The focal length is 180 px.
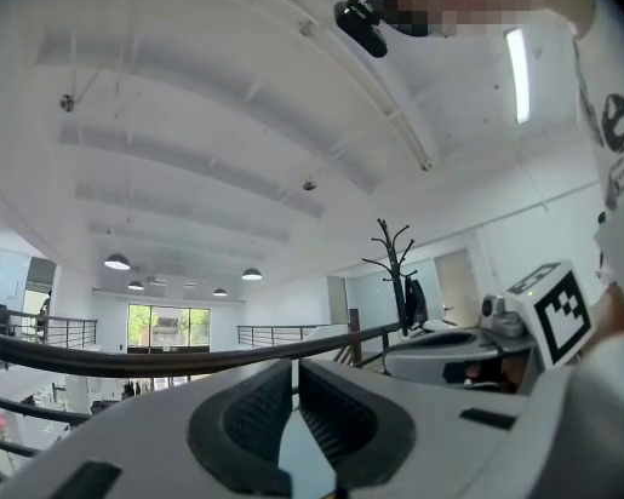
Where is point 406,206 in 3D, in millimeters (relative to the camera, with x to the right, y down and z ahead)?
(1716, -795, 3162)

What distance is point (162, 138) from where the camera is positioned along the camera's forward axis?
208.4cm

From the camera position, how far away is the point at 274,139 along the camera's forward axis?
256.0 cm

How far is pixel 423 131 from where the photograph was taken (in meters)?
2.288

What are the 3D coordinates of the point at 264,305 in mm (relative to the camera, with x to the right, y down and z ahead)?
(-1543, 1857, 5671)

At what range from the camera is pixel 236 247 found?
5.168 metres

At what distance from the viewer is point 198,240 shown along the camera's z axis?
4.526 m

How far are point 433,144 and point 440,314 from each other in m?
3.504

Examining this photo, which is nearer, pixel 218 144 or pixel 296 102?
pixel 296 102

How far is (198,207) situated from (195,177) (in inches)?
36.85

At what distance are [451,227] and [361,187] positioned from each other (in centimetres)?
172.9

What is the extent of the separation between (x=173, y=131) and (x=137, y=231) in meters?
3.133

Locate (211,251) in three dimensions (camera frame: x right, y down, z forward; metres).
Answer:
(-2.937, 0.015, 4.868)

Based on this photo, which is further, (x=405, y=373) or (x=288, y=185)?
(x=288, y=185)

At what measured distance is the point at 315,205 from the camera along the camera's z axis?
4.373 meters

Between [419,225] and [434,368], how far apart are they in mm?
3339

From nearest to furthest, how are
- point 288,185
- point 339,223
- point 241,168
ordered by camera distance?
point 241,168 < point 288,185 < point 339,223

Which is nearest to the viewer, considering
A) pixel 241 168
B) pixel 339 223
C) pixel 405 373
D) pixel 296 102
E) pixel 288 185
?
pixel 405 373

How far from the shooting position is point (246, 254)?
18.244 feet

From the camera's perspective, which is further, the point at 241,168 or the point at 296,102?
the point at 241,168

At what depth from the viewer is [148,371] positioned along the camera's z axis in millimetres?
376

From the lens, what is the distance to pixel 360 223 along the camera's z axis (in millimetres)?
3797

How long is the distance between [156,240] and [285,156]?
12.980 feet
